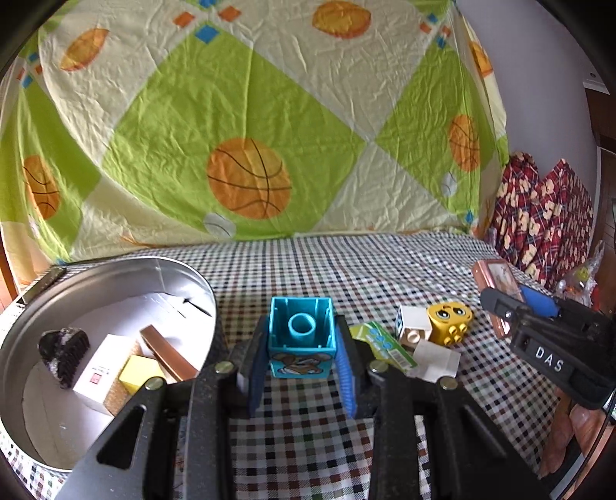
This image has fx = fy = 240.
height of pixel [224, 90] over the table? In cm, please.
Its height is 30.4 cm.
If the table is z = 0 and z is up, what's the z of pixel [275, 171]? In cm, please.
It's 14.3 cm up.
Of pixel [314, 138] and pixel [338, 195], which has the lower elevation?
Pixel [338, 195] is lower.
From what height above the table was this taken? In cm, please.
It's 17.4 cm up.
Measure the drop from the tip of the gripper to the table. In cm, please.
I'd estimate 8.5 cm.
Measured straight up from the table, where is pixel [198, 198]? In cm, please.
Its height is 10.3 cm.
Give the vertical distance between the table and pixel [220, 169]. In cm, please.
Its height is 15.4 cm.
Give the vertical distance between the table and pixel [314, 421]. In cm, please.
It's 0.0 cm up.
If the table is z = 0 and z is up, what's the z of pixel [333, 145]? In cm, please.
It's 19.6 cm up.
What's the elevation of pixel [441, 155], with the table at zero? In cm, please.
Its height is 21.4 cm.
